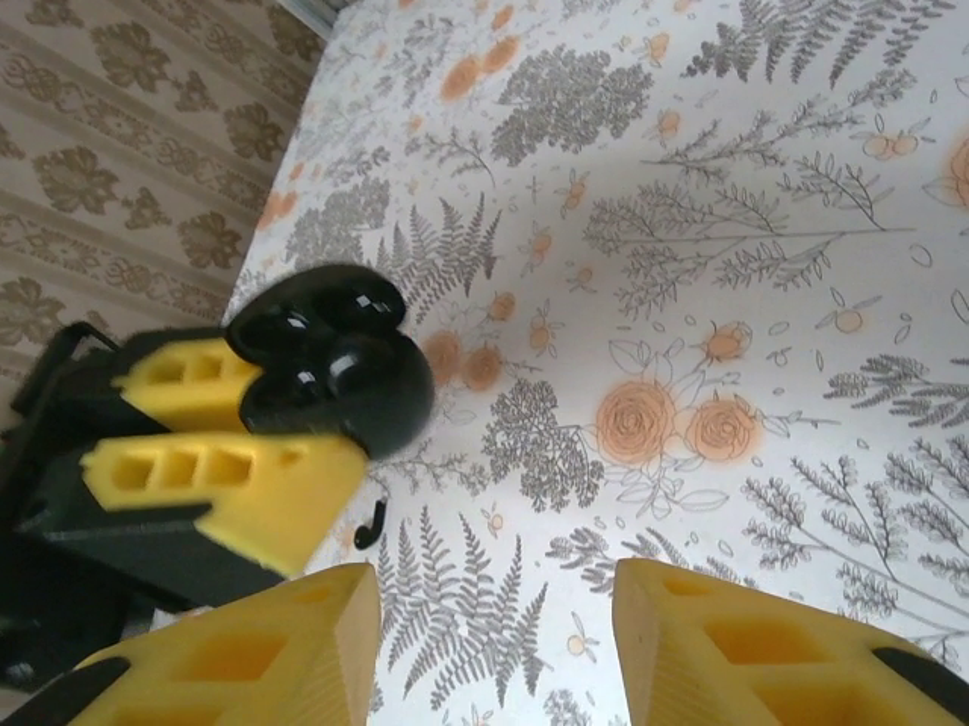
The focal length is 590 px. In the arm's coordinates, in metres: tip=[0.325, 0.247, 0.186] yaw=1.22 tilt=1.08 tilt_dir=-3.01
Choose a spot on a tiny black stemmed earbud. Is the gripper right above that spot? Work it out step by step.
Tiny black stemmed earbud: pixel (368, 524)
Where the gripper would land: (804, 618)
Error right in the picture: about -0.246 m
Error up in the picture: about 0.067 m
Picture right, in the arm's axes = (cos(yaw), sin(yaw)) = (cos(1.22), sin(1.22)) = (0.344, 0.939)
Picture up, in the arm's axes = (-sin(yaw), cos(yaw)) = (-0.939, 0.344)
Move = error right * picture right + error up * picture up = -0.246 * (0.344, 0.939) + 0.067 * (-0.939, 0.344) = (-0.148, -0.208) m
Target = tip + move = (0.325, 0.247) + (-0.148, -0.208) = (0.177, 0.039) m
Length of the move = sqrt((-0.148)^2 + (-0.208)^2) = 0.255 m
Lined up (within 0.02 m)? 0.255 >= 0.02, so no
